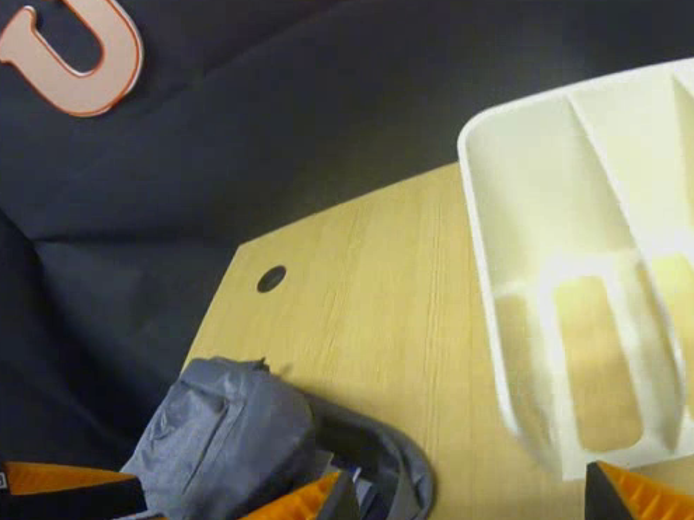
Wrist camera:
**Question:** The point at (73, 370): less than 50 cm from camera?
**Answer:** No.

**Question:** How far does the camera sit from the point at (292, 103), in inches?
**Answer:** Approx. 22.2 in.

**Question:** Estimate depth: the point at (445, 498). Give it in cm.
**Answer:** Approx. 29.2 cm.

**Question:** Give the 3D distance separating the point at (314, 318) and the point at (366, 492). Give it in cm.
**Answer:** Approx. 28.3 cm.

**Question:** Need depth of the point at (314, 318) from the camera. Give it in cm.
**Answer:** Approx. 55.0 cm.

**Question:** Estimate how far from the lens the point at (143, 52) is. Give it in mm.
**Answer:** Approx. 500 mm.

